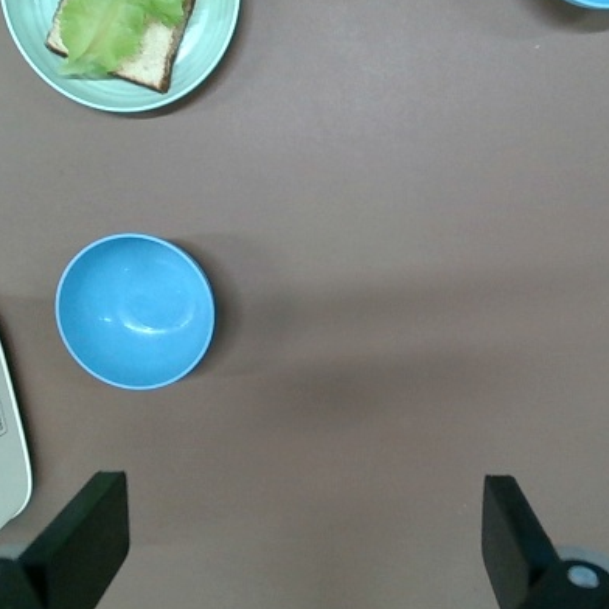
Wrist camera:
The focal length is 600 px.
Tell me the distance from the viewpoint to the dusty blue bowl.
21.5 inches
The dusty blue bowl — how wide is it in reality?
5.2 inches
